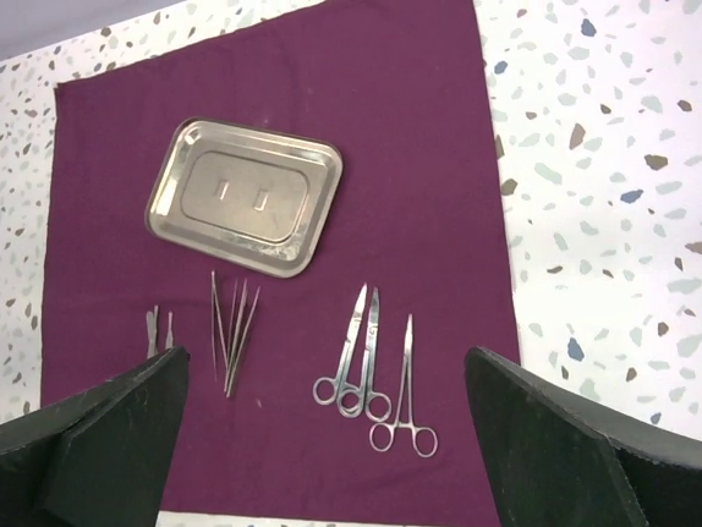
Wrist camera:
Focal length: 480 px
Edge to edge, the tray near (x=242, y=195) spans 16.6 cm.
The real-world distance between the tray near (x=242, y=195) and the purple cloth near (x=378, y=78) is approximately 20.9 cm.
